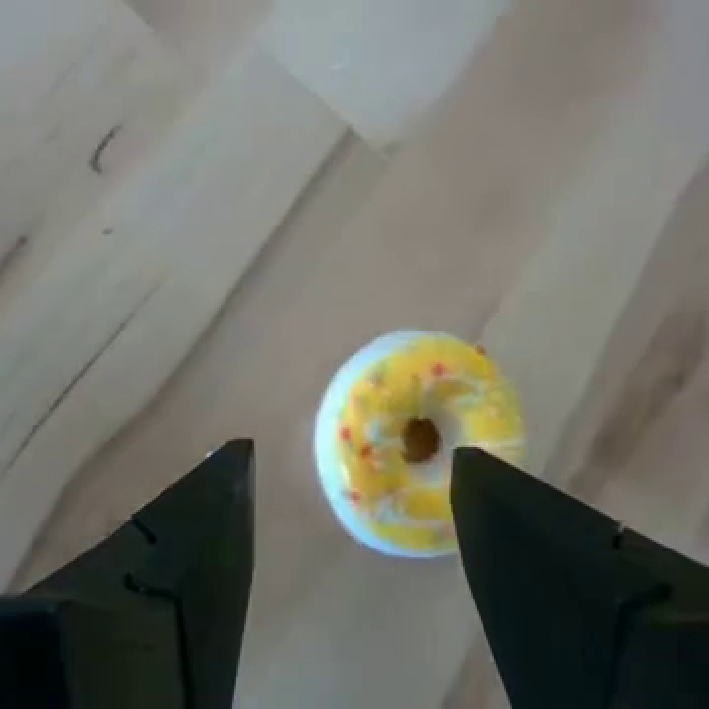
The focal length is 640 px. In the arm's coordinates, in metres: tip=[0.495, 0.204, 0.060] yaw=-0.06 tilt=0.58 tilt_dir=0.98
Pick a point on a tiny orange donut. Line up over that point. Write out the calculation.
Tiny orange donut: pixel (420, 400)
Going straight down, the gripper lands at: (327, 469)
Offset right in the picture: about 0.018 m
Offset up in the picture: about 0.013 m
Picture right, in the arm's axes = (cos(yaw), sin(yaw)) = (cos(-0.06), sin(-0.06)) = (0.998, -0.060)
Picture up, in the arm's axes = (-sin(yaw), cos(yaw)) = (0.060, 0.998)
Move = offset right * picture right + offset up * picture up = 0.018 * (0.998, -0.060) + 0.013 * (0.060, 0.998) = (0.019, 0.012) m
Goal = tip + move = (0.495, 0.204) + (0.019, 0.012) = (0.514, 0.216) m
Length of the move = sqrt(0.019^2 + 0.012^2) = 0.022 m
Lined up to begin with (within 0.02 m)? 0.022 >= 0.02, so no
